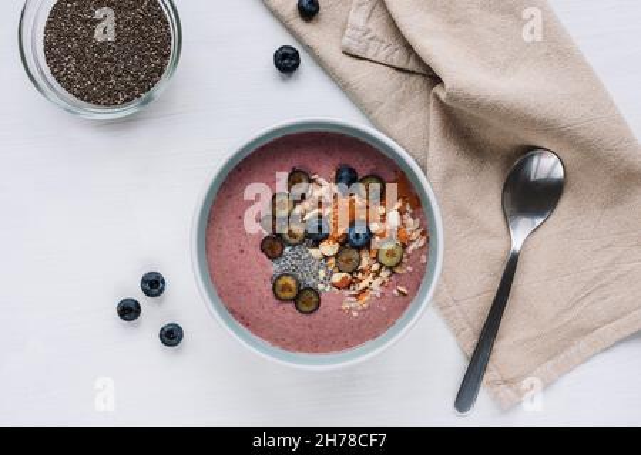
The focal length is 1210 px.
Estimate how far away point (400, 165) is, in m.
0.716
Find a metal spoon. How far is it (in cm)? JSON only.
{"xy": [523, 221], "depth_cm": 74.7}
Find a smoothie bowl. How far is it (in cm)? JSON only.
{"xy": [318, 242], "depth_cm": 73.3}
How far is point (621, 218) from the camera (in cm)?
74.8
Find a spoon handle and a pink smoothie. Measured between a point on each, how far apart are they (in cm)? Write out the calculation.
Spoon handle: pixel (486, 340), depth ≈ 74.4 cm
Pink smoothie: pixel (255, 269), depth ≈ 73.0 cm
Offset in the image plane ≈ 14.8 cm
Depth offset = 74.4 − 73.0 = 1.4 cm
Distance = √(offset in the image plane² + depth offset²) = √(14.8² + 1.4²) = 14.9 cm
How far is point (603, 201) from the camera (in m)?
0.747
